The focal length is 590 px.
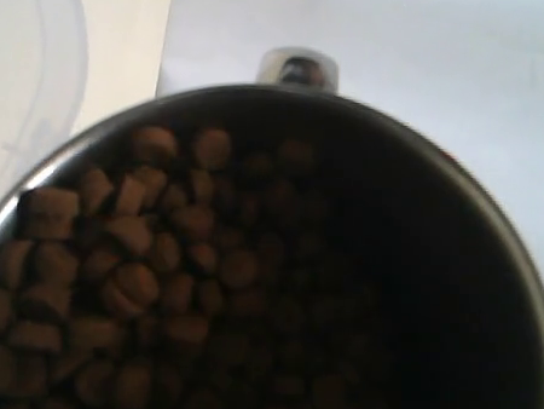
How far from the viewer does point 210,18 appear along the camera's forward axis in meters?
0.474

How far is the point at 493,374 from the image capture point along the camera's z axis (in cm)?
8.4

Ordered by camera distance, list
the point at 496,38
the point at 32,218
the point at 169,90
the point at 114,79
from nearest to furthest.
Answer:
the point at 32,218
the point at 496,38
the point at 114,79
the point at 169,90

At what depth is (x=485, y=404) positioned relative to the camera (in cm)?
8.4

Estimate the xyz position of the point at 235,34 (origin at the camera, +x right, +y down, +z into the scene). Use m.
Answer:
(-0.029, -0.133, 0.467)

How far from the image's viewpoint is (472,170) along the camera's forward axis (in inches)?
16.23

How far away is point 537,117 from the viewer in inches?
15.47

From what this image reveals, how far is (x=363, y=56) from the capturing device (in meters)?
0.430

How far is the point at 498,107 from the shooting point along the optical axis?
40.1cm

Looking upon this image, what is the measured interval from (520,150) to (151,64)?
28.6cm

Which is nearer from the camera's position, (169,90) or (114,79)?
(114,79)

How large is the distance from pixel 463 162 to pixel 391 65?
83 mm

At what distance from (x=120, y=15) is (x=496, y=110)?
269 mm

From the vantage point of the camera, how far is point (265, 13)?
45.5 centimetres

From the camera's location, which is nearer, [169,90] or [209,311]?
[209,311]

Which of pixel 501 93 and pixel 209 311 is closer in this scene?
pixel 209 311

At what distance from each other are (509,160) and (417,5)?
0.390 feet

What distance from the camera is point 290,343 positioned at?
9.8cm

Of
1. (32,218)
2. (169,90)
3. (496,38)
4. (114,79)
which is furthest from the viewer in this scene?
(169,90)

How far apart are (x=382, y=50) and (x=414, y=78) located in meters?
0.029

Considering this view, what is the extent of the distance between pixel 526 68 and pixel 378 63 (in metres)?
0.092

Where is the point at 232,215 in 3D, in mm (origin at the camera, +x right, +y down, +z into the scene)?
(-7, 2, 103)

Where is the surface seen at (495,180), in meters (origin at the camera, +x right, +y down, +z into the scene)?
(0.146, -0.015, 0.407)
